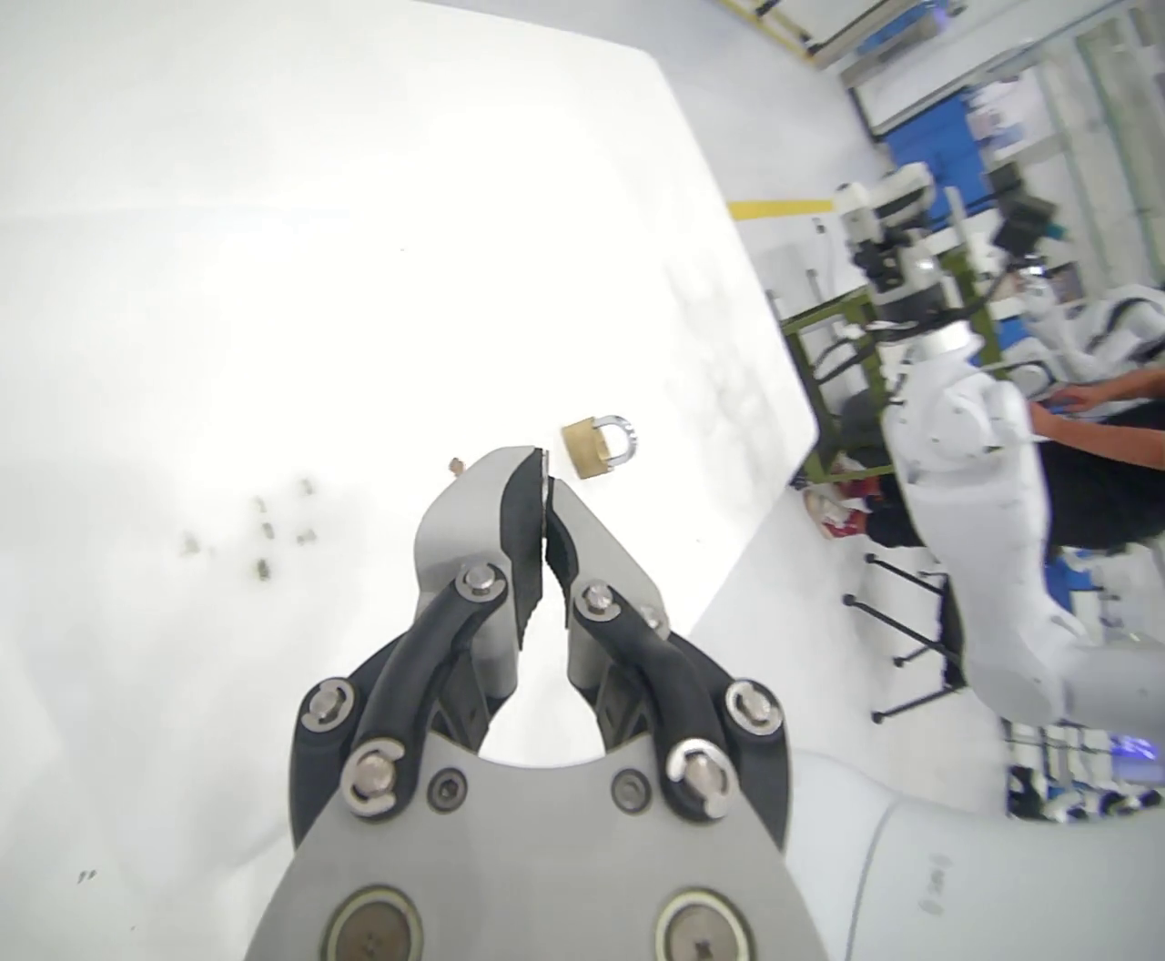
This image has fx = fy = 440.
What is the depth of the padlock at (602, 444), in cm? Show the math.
Actual size ≈ 4.4 cm
Edges: (592, 417), (612, 471)
Apparent size = sqrt((612 - 592)^2 + (471 - 417)^2) = 58 px
Depth = focal length * actual size / apparent size = 440 * 4.4 / 58 = 33.4 cm
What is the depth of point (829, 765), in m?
0.34
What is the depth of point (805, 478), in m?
1.91
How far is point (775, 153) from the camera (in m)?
2.65
